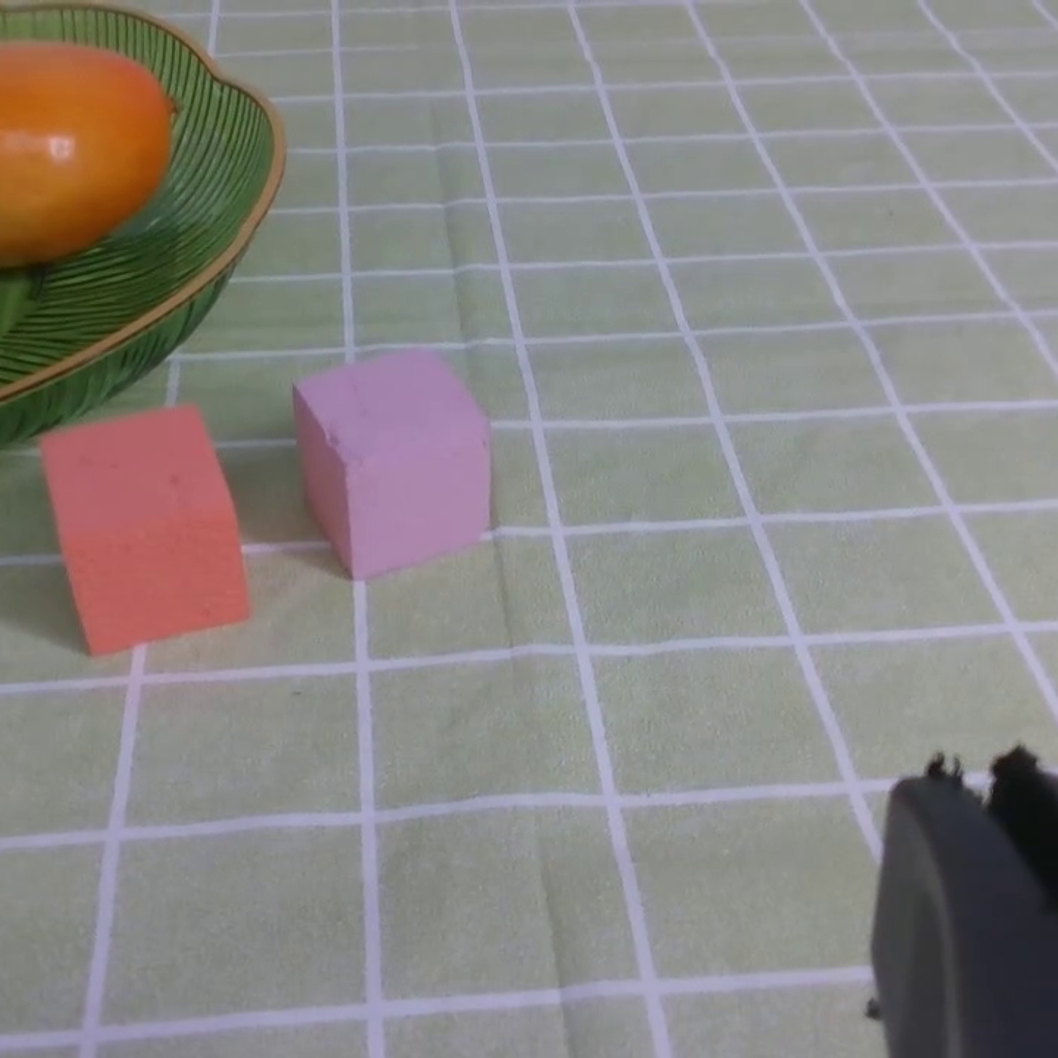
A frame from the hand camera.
### Straight-line distance, the salmon foam cube at pixel column 144, row 523 to the lilac foam cube at pixel column 394, row 457, in centimetres? A rough figure will do.
5 cm

### Depth estimate for the lilac foam cube at pixel column 394, row 457, please. Measure in centimetres. A rough figure will do.
29 cm

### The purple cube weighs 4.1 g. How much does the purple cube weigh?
4.1 g

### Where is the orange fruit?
The orange fruit is in the green leaf-patterned dish.

### 2 cm of clearance, enough for the salmon foam cube at pixel column 144, row 523? (Y/N)
N

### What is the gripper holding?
Nothing visible

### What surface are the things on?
A pale green checked tablecloth

